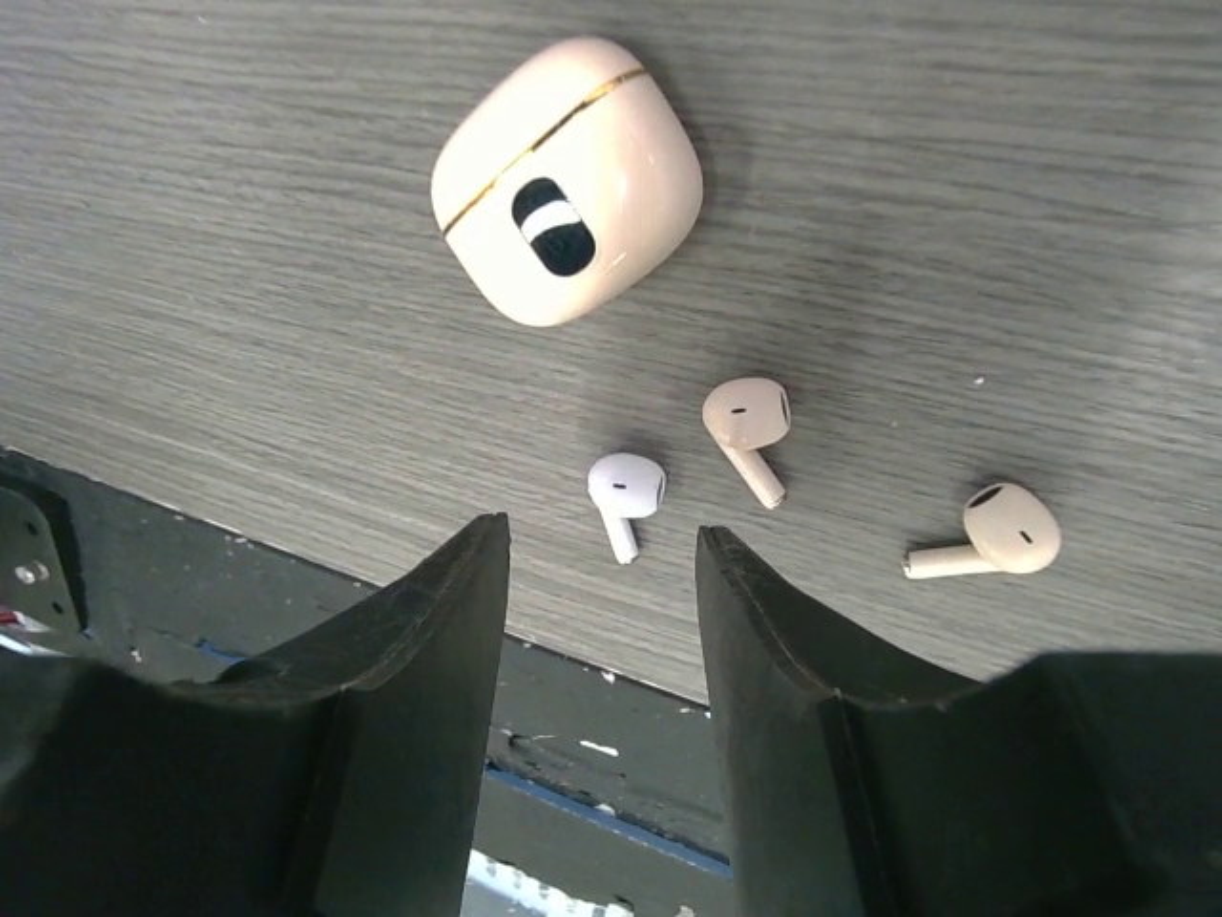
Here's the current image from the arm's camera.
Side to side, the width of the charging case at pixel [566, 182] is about 2.0 inches.
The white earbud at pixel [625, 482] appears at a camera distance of 6.8 inches.
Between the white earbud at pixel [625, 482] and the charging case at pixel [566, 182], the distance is 2.7 inches.
